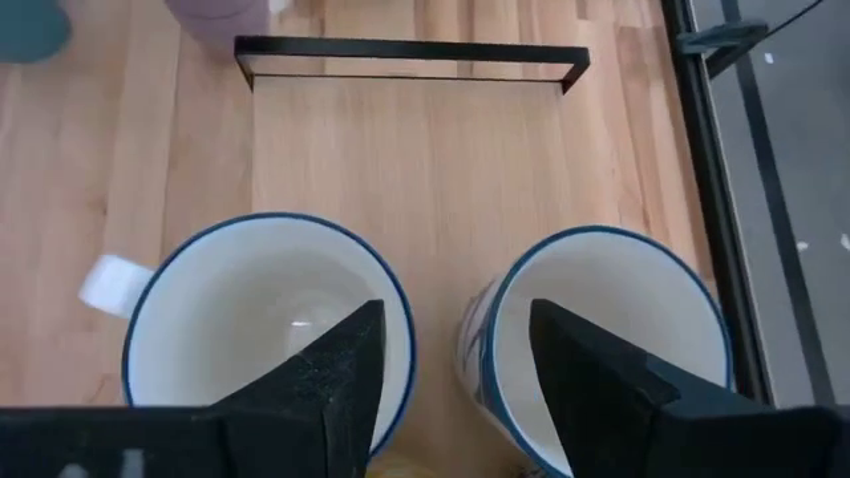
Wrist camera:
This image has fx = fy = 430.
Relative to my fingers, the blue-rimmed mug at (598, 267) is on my right.
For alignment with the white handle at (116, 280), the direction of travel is left.
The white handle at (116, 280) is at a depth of 13.5 cm.
